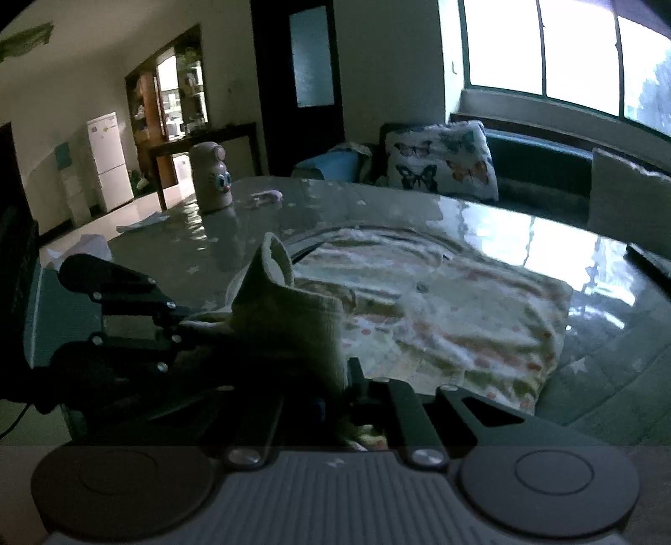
Tell me the distance from the viewpoint to the spot at 383,101. Report lengths in m. Approximately 1.89 meters
Depth to the spot at 436,159, please. Report lengths in m. Approximately 1.53 meters
The spot at 479,265 vs the spot at 376,533: how much deeper into the scene is the first? Report lengths in m. Approximately 0.33 meters
I'm checking: the spot at 118,189 further than 2 meters from the camera? Yes or no? Yes
is the spot at 136,158 nearer to camera compared to the spot at 234,263
Yes or no? No
